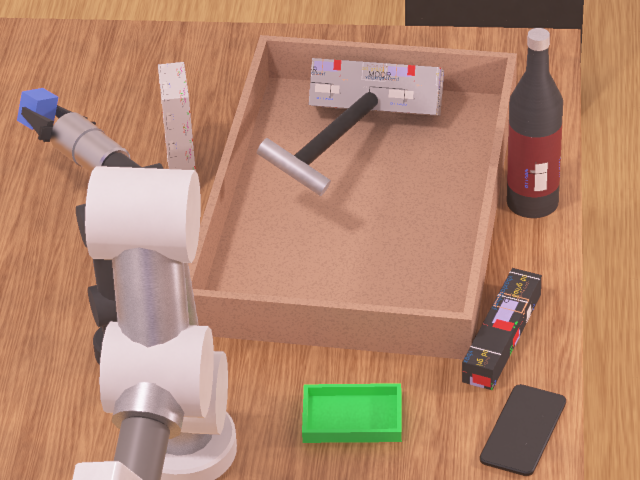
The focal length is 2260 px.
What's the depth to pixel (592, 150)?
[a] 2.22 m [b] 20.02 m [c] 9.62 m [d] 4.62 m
[d] 4.62 m

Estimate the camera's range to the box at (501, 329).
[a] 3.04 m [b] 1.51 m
[a] 3.04 m

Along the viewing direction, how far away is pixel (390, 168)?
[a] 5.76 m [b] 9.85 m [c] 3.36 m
[c] 3.36 m

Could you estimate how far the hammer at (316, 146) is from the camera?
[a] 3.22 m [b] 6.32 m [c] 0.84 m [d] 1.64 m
[a] 3.22 m

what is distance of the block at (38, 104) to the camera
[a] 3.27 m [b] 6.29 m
[a] 3.27 m

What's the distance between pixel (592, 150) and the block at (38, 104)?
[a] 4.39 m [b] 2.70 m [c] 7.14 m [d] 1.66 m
[d] 1.66 m

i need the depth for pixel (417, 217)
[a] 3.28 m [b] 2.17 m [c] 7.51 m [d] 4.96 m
[a] 3.28 m

